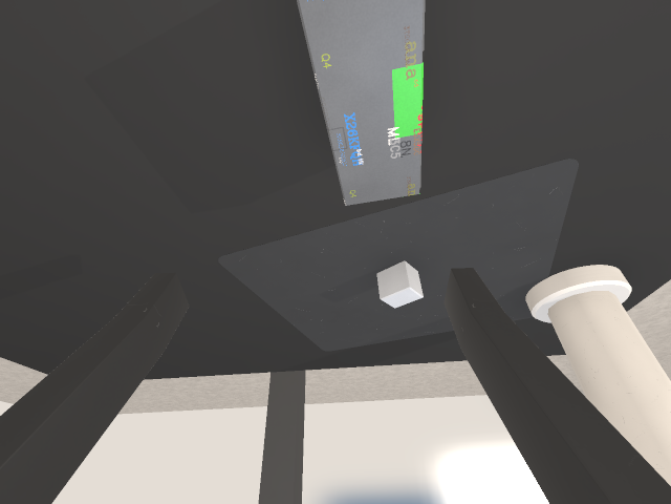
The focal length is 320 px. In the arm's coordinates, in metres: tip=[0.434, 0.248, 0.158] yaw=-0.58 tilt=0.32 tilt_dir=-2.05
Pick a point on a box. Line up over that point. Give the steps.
Box: pixel (370, 91)
Going straight down, the gripper lands at: (316, 120)
Gap right in the image ≈ 0.024 m
Gap up in the image ≈ 0.041 m
Image right, in the arm's axes = (cos(yaw), sin(yaw)) = (cos(-0.58), sin(-0.58)) = (0.836, -0.548)
Image up, in the arm's axes = (-sin(yaw), cos(yaw)) = (0.548, 0.836)
Move = gap right × image right + gap up × image up = 0.024 × (0.836, -0.548) + 0.041 × (0.548, 0.836) = (0.043, 0.021) m
Target = tip + move = (0.434, 0.248) + (0.043, 0.021) = (0.477, 0.269) m
Distance to move = √(0.043² + 0.021²) = 0.048 m
Lined up before moving (within 0.02 m)? 0.048 ≥ 0.02, so no
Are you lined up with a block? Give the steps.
Block: pixel (399, 285)
Going straight down, the gripper lands at: (316, 120)
Gap right in the image ≈ 0.062 m
Gap up in the image ≈ -0.146 m
Image right, in the arm's axes = (cos(yaw), sin(yaw)) = (cos(-0.58), sin(-0.58)) = (0.836, -0.548)
Image up, in the arm's axes = (-sin(yaw), cos(yaw)) = (0.548, 0.836)
Move = gap right × image right + gap up × image up = 0.062 × (0.836, -0.548) + (-0.146) × (0.548, 0.836) = (-0.028, -0.156) m
Target = tip + move = (0.434, 0.248) + (-0.028, -0.156) = (0.406, 0.092) m
Distance to move = √((-0.028)² + (-0.156)²) = 0.158 m
Lined up (within 0.02 m)? 0.158 ≥ 0.02, so no
